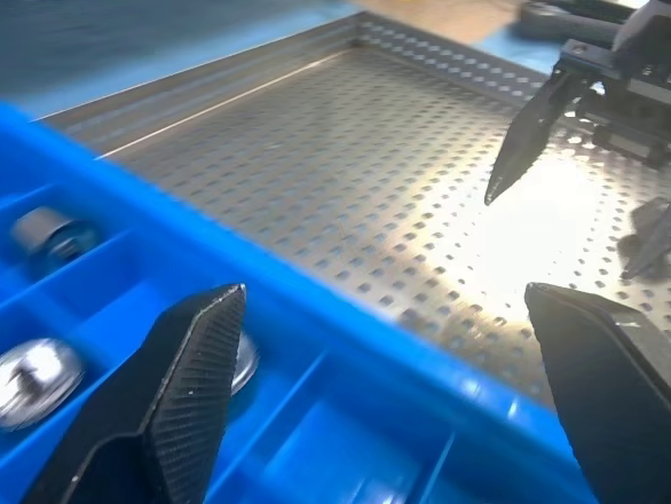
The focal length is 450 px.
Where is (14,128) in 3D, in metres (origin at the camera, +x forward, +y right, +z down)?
(0.215, -0.155, -0.060)

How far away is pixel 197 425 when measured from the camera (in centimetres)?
7.3

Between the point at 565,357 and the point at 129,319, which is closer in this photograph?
the point at 565,357

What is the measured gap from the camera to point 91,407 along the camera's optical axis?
0.062 m

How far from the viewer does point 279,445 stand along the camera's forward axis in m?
0.169

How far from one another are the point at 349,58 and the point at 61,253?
1.340 ft

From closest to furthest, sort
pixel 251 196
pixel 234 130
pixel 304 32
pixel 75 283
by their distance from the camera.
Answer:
pixel 75 283 → pixel 251 196 → pixel 234 130 → pixel 304 32

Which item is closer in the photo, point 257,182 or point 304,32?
point 257,182

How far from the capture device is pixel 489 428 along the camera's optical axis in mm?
146

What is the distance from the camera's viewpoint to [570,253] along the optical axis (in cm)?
30.0

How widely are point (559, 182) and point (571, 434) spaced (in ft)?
1.097

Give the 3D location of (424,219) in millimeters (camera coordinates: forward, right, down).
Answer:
(313, 61, -23)

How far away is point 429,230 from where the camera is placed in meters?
0.303

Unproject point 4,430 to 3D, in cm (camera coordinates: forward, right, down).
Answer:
(15.7, -11.8, 6.4)

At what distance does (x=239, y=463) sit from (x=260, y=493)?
0.014 metres

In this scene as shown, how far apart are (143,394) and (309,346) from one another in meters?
0.112

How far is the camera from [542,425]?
14.2 cm

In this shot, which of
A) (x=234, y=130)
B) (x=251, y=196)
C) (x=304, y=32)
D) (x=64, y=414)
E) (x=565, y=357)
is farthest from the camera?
(x=304, y=32)

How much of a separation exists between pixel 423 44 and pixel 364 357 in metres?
0.438

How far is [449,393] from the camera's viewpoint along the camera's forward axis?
0.489 ft

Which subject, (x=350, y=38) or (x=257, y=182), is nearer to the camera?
(x=257, y=182)

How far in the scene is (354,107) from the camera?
0.429 m

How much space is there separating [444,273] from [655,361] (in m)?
0.209
